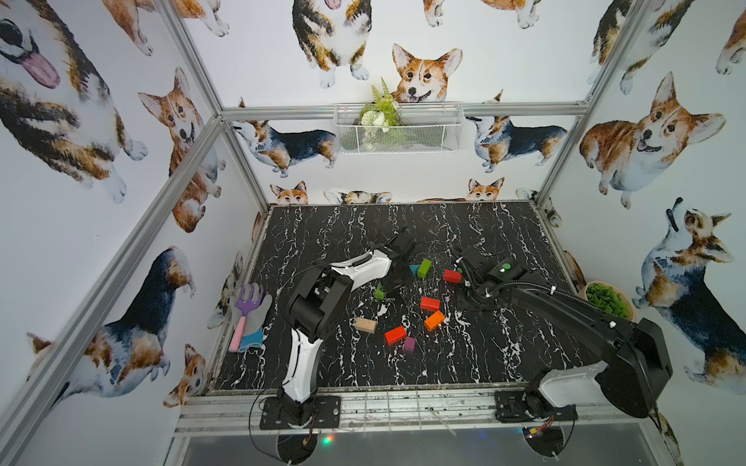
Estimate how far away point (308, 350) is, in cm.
56.8
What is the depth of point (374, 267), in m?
0.660
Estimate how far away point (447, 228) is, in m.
1.159
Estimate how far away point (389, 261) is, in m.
0.705
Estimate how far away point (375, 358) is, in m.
0.843
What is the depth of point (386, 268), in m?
0.708
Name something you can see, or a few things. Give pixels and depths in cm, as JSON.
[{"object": "red block small", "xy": [451, 276], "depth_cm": 99.3}, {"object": "purple cube block", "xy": [410, 342], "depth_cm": 86.2}, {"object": "red block", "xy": [427, 304], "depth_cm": 92.3}, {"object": "orange block", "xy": [435, 320], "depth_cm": 88.8}, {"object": "natural wood block", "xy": [367, 325], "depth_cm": 87.7}, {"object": "red block", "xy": [393, 336], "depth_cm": 85.6}]
